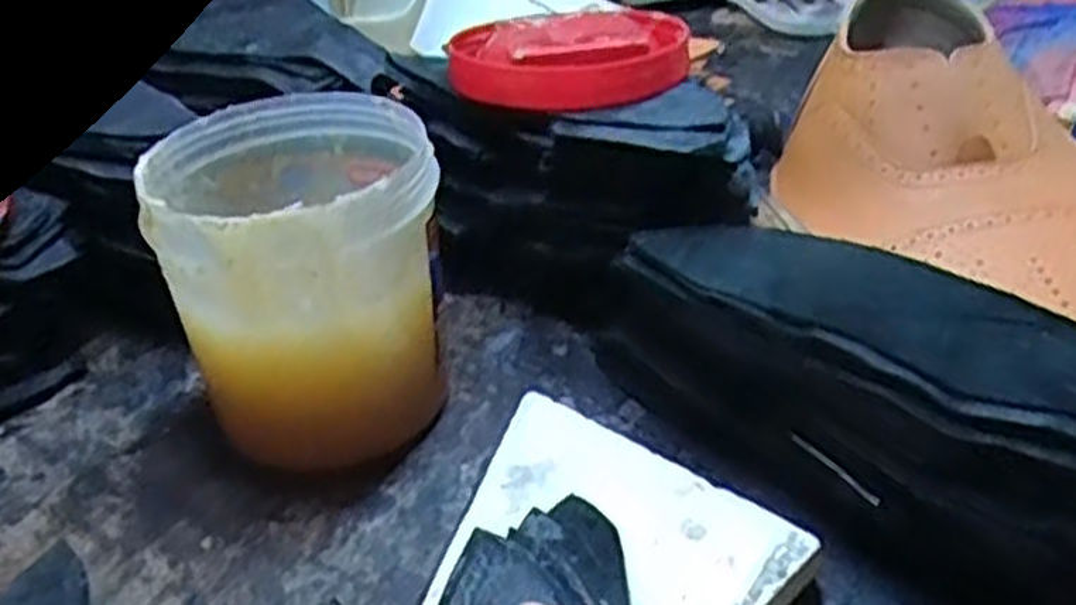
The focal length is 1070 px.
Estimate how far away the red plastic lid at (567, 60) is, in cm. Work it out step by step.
Opposite edges: (448, 74), (688, 50)
Actual span: about 12.0 cm
Span in pixels = sqrt((688 - 448)^2 + (74 - 50)^2) = 241 px
Distance from the camera = focal length * actual span / span in pixels = 1070 * 12.0 / 241 = 53.3 cm
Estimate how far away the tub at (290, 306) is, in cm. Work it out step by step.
Opposite edges: (290, 94), (290, 469)
Actual span: about 16.6 cm
Span in pixels = 469 - 94 = 375 px
Distance from the camera = focal length * actual span / span in pixels = 1070 * 16.6 / 375 = 47.4 cm
